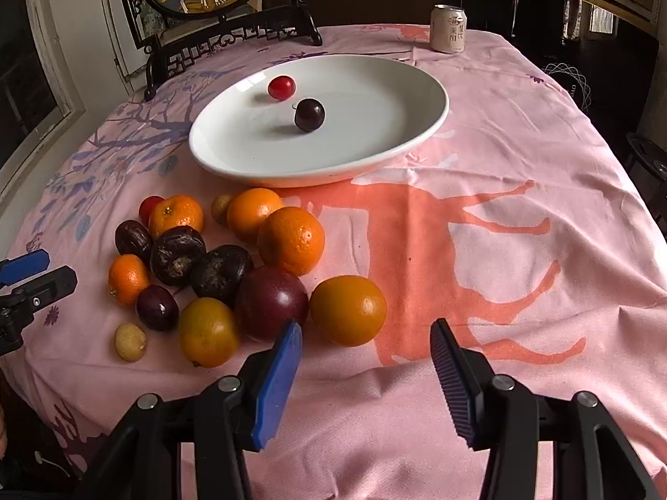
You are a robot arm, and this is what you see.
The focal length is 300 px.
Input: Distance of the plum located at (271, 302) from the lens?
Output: 13.6 cm
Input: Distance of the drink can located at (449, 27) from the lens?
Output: 39.8 cm
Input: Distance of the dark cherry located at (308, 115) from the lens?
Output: 25.2 cm
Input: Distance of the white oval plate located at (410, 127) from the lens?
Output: 26.0 cm
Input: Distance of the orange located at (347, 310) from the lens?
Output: 13.7 cm
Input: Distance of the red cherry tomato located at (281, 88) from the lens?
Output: 29.5 cm
